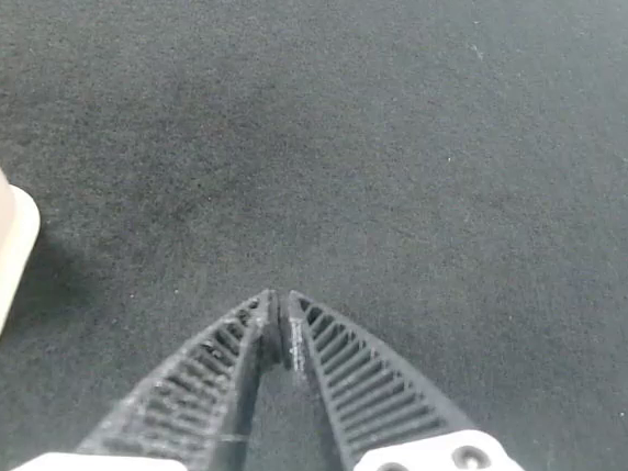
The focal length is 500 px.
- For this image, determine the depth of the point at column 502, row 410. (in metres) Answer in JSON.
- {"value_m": 0.178}
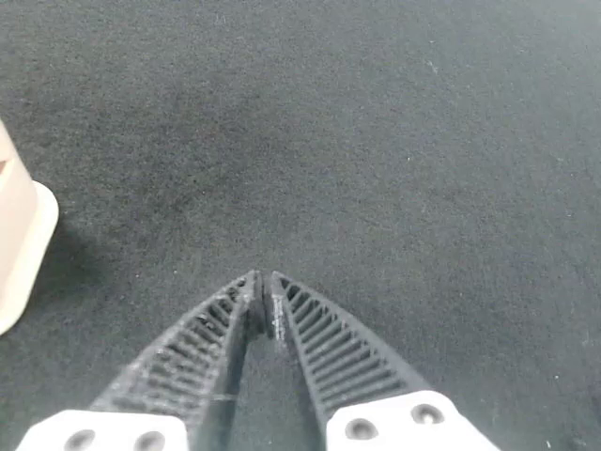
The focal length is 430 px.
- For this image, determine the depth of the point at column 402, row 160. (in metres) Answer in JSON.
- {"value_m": 0.223}
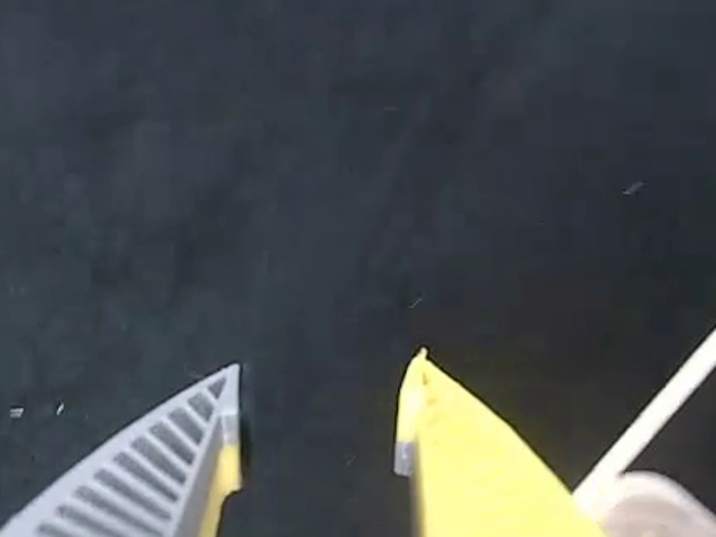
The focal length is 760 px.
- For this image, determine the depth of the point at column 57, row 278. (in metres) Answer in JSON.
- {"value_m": 0.204}
